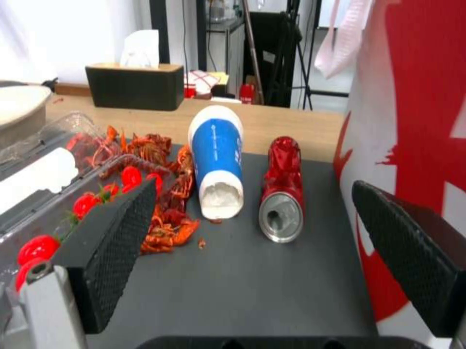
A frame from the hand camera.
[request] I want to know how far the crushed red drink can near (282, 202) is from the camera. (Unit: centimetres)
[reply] 28.5 cm
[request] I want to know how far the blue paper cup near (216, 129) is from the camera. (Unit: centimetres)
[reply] 34.4 cm
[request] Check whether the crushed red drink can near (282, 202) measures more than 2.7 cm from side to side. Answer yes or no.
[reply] Yes
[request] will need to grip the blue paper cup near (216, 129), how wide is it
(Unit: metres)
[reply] 0.066 m
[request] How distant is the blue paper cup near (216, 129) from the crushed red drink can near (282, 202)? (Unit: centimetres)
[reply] 12.7 cm
